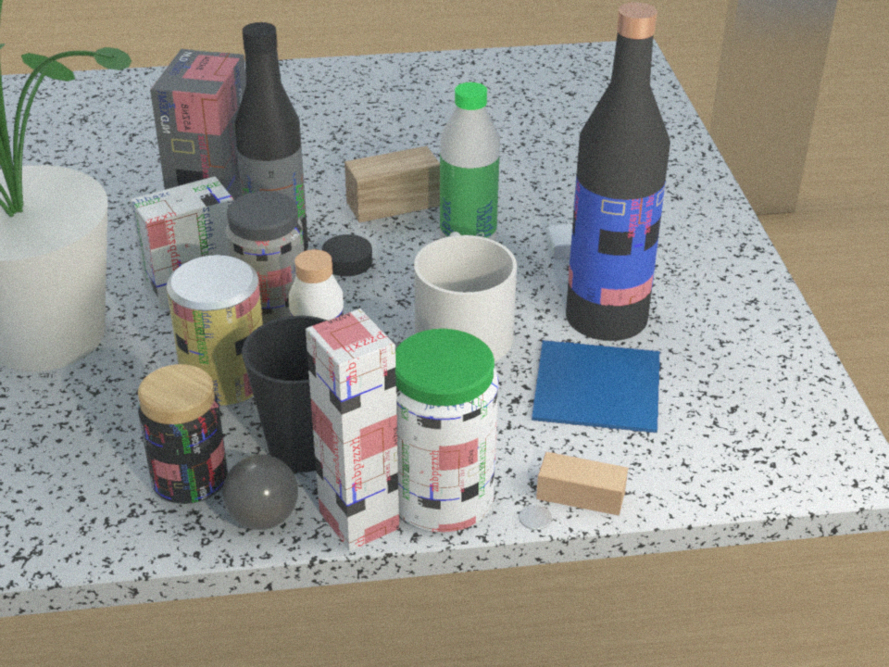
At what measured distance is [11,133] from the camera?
148.8 cm

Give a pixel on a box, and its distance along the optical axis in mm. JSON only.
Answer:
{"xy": [582, 483], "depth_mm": 1020}

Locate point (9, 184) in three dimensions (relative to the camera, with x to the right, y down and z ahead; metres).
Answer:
(-0.359, -0.123, 1.101)

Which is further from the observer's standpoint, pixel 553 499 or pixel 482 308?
pixel 482 308

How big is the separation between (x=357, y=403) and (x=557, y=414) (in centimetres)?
25.2

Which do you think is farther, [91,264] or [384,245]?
[384,245]

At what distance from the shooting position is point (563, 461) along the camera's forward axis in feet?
3.406

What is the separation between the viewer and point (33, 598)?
97.7 centimetres

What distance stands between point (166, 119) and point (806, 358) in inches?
24.49

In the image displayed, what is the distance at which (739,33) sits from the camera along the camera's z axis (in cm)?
237.1

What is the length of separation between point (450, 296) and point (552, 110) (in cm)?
48.4

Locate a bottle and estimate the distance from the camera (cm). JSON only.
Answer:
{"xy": [619, 192], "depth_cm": 110.4}

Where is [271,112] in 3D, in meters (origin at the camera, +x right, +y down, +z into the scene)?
(-0.156, -0.199, 1.202)

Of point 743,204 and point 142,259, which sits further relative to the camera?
point 743,204

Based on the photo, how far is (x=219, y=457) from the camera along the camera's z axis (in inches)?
40.43

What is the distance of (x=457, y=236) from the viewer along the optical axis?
1189 mm

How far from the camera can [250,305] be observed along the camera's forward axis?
108.0 centimetres

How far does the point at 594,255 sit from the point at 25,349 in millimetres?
495

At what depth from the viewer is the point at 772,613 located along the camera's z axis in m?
1.838
